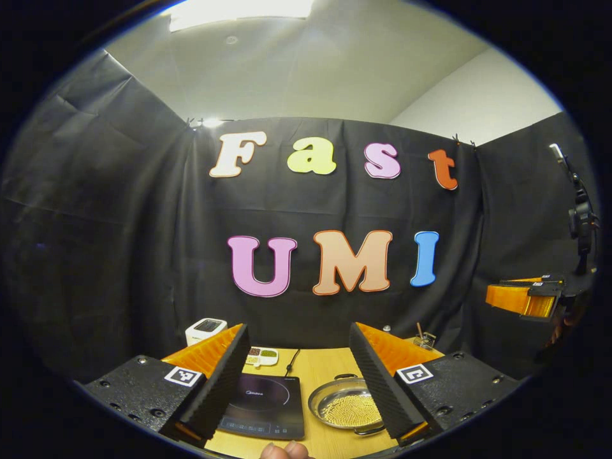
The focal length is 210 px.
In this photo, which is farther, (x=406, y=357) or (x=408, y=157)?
(x=408, y=157)

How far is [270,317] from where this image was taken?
2.583 feet

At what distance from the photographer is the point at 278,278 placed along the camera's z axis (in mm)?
804

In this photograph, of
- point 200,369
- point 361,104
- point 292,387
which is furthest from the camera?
point 361,104

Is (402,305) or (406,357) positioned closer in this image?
(406,357)

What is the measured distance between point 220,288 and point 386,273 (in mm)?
725

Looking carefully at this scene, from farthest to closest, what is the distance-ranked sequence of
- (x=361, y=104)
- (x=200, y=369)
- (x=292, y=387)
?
(x=361, y=104), (x=292, y=387), (x=200, y=369)

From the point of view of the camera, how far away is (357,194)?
0.861 meters

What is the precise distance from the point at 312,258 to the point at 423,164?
774 millimetres

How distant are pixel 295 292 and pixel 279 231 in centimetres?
29.8

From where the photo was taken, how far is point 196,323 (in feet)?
2.123

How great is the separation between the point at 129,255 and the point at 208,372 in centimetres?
81.7

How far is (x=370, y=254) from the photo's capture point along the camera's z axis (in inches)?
32.12

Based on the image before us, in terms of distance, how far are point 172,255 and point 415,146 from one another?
138.0 cm

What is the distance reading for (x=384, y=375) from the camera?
67 millimetres

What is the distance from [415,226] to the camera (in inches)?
33.09

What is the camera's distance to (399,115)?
2162 mm

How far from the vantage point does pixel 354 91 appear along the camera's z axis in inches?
72.81

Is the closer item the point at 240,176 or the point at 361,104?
the point at 240,176

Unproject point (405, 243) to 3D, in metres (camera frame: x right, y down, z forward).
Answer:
(0.448, 0.071, 0.835)

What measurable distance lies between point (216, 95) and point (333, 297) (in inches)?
105.48

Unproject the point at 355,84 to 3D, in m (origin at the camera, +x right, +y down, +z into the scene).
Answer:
(0.589, -1.893, 1.720)

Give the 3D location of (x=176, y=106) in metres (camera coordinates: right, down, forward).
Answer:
(-1.701, -1.881, 1.814)
